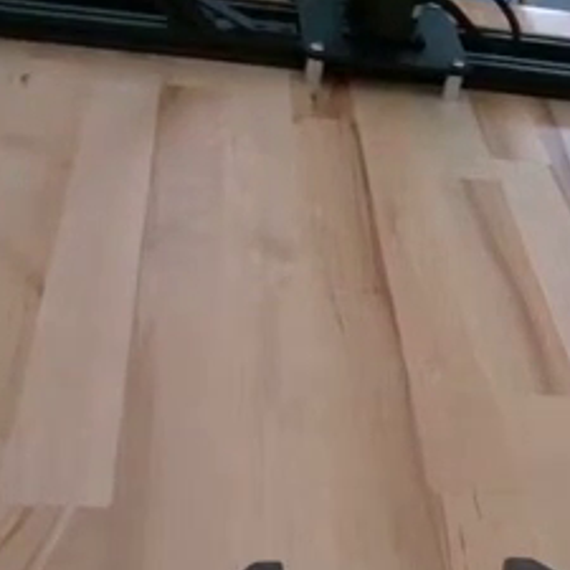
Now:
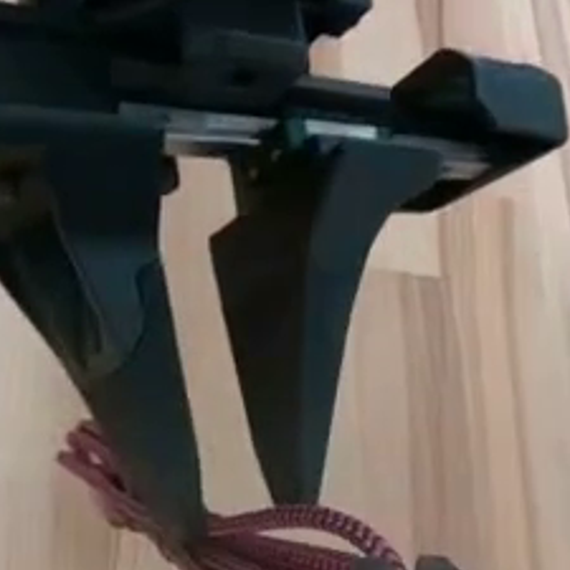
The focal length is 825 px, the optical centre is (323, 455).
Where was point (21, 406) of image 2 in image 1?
[351, 468]
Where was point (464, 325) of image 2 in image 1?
out of view
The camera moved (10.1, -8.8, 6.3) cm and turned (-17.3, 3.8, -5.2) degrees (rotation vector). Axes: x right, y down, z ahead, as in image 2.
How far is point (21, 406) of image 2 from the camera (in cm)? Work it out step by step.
Match in image 1: (351, 468)
Lens distortion: small
Without the rotation = (351, 468) rotated by (17.3, -3.8, 5.2) degrees = (306, 213)
Parallax in x = 306 - 21 = 285 px
Pixels from centre = 306 - 323 = -17 px
Depth = (focal length * move right - pixels from centre * move ahead) / parallax = (825 * 10.1 - (-17) * 6.3) / 285 = (8332.5 - (-107.1)) / 285 = 8439.6 / 285 = 29.6 cm
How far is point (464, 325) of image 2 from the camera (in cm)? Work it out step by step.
Match in image 1: out of view, so can't triangulate
Estimated depth ~ 35.8 cm
